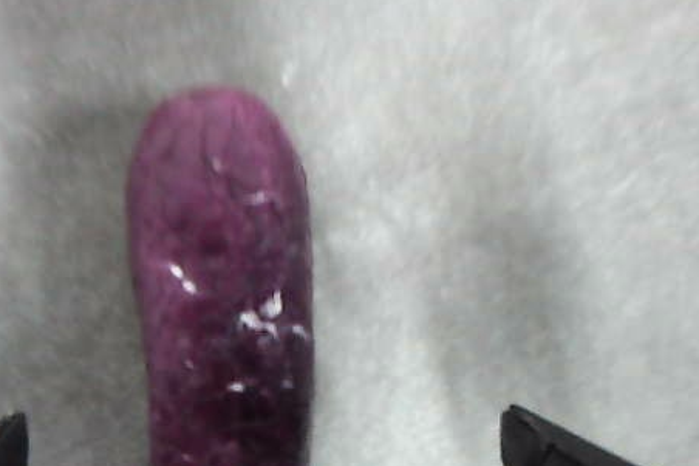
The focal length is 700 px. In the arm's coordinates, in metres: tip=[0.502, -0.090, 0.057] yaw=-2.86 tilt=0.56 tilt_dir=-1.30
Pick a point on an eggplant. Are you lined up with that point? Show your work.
Eggplant: pixel (226, 384)
Spot straight below the gripper: (266, 432)
Error right in the image ≈ -0.008 m
Error up in the image ≈ 0.009 m
Image right, in the arm's axes = (cos(yaw), sin(yaw)) = (cos(-2.86), sin(-2.86)) = (-0.961, -0.278)
Image up, in the arm's axes = (-sin(yaw), cos(yaw)) = (0.278, -0.961)
Move = error right · image right + error up · image up = -0.008 · (-0.961, -0.278) + 0.009 · (0.278, -0.961) = (0.010, -0.006) m
Goal = tip + move = (0.502, -0.090) + (0.010, -0.006) = (0.512, -0.096) m
Length of the move = √(0.010² + (-0.006)²) = 0.012 m
Lined up (within 0.02 m)? 0.012 < 0.02, so yes
